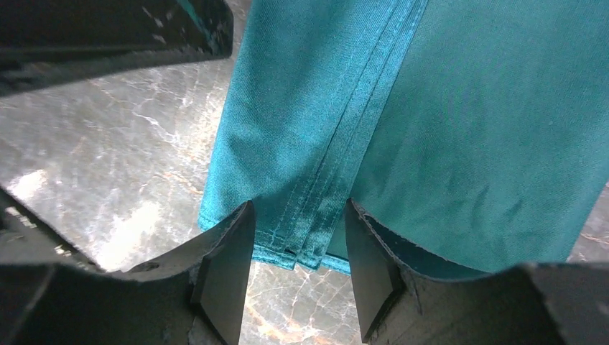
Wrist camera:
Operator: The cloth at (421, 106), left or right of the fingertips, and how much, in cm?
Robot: About 5.6 cm to the right, I think.
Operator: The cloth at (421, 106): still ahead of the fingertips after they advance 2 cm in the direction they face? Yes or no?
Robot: yes
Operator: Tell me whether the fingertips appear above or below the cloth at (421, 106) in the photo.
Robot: The fingertips appear below the cloth at (421, 106) in the photo.
